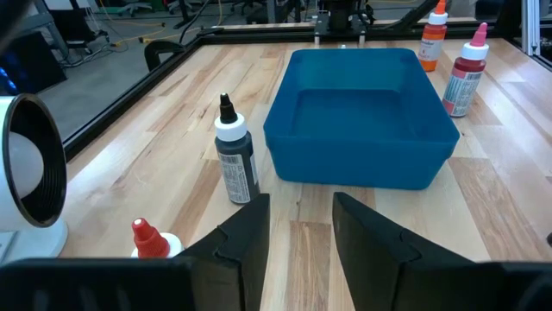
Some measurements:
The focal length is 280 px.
Operator: What distance is the spot at column 505, row 159 from the camera at (centimeters)?
Robot: roughly 31.3 centimetres
Operator: How far would I have to move to get from the spot at column 128, row 117 to the spot at column 505, row 159 in a straight line (centimeters)?
Robot: roughly 54.1 centimetres
Operator: Would you say the spot at column 143, row 111 or the spot at column 257, row 293 is farther from the camera?
Robot: the spot at column 143, row 111
Operator: Who's farther from the camera here, the spot at column 128, row 117 or the spot at column 274, row 252?
Robot: the spot at column 128, row 117
Operator: In the actual world, the spot at column 257, row 293 is how far from the spot at column 274, row 252 (centimeters)?
Robot: roughly 17.8 centimetres
